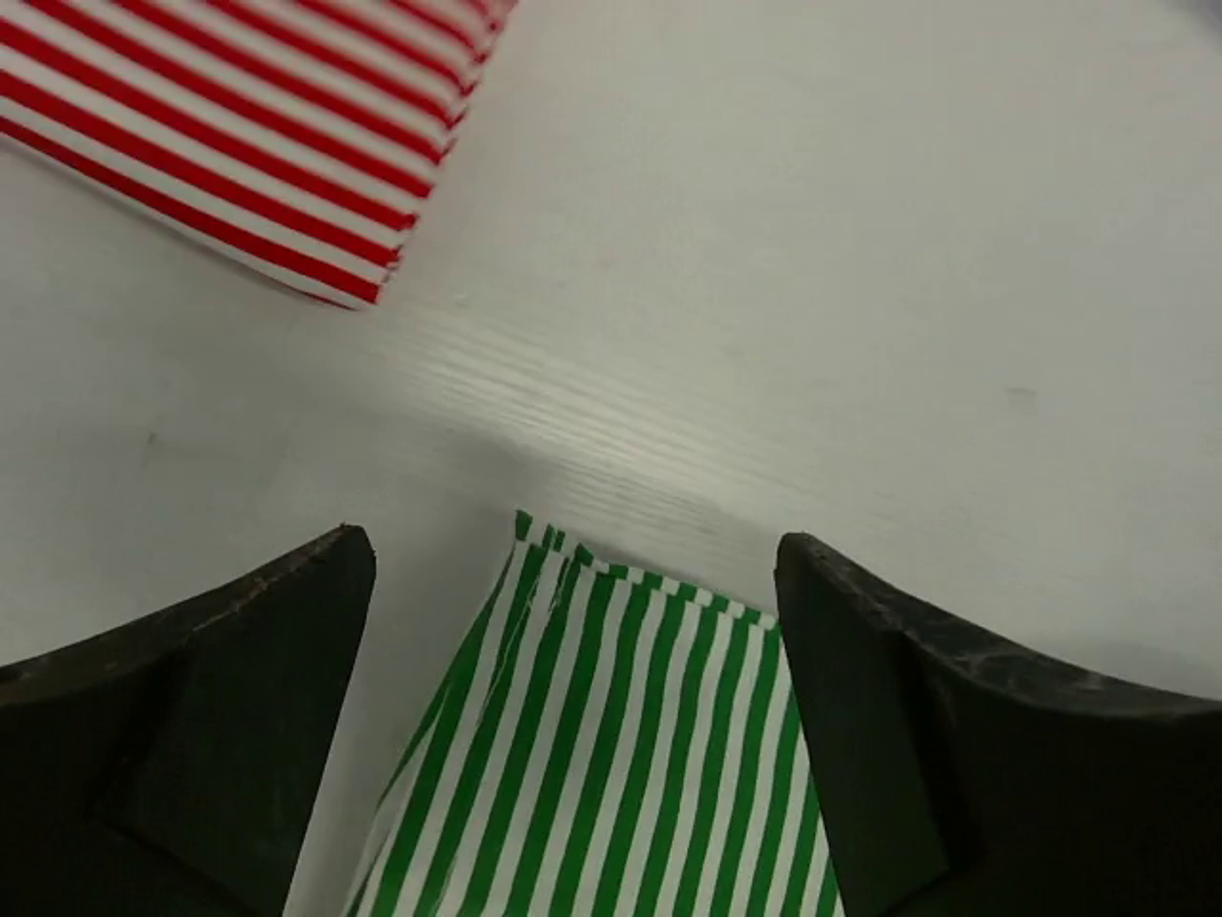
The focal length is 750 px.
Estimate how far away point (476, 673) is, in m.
0.245
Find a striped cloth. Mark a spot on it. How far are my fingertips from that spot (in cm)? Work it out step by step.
Where the fingertips would meet: pixel (569, 550), depth ≈ 14.9 cm
Striped cloth: pixel (277, 128), depth ≈ 19.1 cm
Forward = object depth - fingertip depth = 19.1 - 14.9 = 4.2 cm
Right of the fingertips ≈ -7.6 cm
Down from the fingertips ≈ -10.3 cm
Total distance = sqrt(forward^2 + right^2 + down^2) = sqrt(4.2^2 + (-7.6)^2 + (-10.3)^2) = 13.5 cm
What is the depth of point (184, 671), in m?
0.084
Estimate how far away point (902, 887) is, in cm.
8.8
